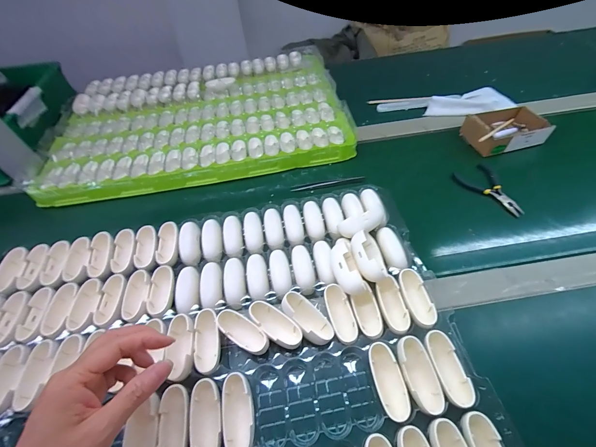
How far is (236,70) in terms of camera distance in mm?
718

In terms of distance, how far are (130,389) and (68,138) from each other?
23.57 inches

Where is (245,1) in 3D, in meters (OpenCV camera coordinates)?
(-0.216, -0.920, 1.161)

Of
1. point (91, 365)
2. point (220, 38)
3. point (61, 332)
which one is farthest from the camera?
point (220, 38)

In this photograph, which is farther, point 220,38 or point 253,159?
point 220,38

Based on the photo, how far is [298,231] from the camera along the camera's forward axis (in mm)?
419

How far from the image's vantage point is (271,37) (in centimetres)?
131.8

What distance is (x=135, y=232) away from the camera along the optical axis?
1.383 ft

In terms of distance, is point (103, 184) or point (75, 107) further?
point (75, 107)

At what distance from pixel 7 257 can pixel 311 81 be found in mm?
651

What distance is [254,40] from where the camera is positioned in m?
1.28

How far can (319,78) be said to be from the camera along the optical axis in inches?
25.62

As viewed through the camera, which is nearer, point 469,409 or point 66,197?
point 469,409

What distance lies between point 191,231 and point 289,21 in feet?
4.35

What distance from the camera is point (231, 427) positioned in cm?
27.7

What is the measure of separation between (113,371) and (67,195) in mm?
363

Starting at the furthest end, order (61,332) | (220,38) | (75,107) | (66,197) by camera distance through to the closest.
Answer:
(220,38) → (75,107) → (66,197) → (61,332)

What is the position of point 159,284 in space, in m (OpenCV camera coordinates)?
(-0.184, 0.081, 0.374)

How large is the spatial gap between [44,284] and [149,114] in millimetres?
408

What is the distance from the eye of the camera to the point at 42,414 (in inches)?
7.55

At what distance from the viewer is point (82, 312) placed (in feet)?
1.15

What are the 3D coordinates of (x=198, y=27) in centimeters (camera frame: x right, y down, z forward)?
(-42.6, -83.5, 119.3)

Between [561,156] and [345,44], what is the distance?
108.3cm
